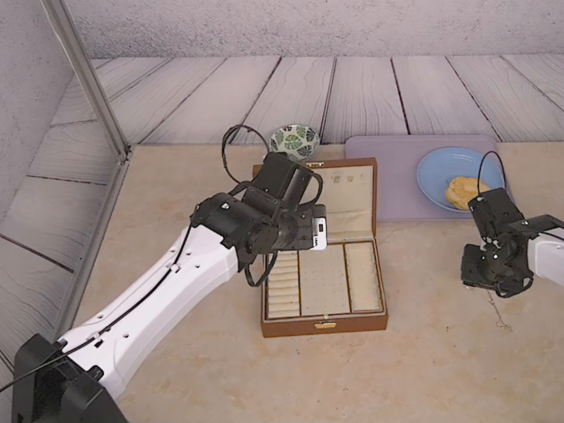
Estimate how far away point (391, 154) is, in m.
1.22
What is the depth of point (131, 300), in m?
0.47
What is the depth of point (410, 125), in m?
1.23
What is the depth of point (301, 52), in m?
1.07
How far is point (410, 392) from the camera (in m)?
0.85
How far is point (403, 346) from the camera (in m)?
0.90
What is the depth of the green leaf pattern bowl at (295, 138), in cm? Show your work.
Real size ≈ 11.7 cm
Endpoints: (273, 129), (317, 147)
Size in the image = sqrt((317 - 273)^2 + (147 - 129)^2) = 48 px
Focal length ≈ 490 px
Distance from the camera = focal length * real size / size in the image = 490 * 11.7 / 48 = 119.4 cm
